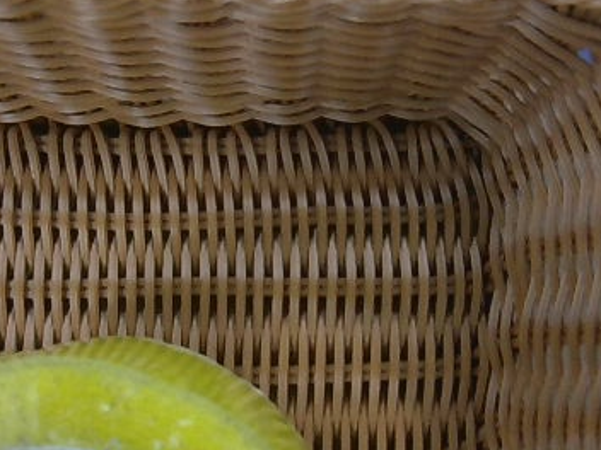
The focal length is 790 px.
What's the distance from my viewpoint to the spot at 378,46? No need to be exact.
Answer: Approx. 194mm.
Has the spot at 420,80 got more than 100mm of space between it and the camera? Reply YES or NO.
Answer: YES.
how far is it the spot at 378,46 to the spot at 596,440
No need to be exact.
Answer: Approx. 108mm.
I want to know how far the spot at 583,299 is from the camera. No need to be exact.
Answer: Approx. 200mm.
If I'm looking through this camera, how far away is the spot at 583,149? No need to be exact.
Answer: Approx. 200mm.
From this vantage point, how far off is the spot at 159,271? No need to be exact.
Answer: Approx. 226mm.
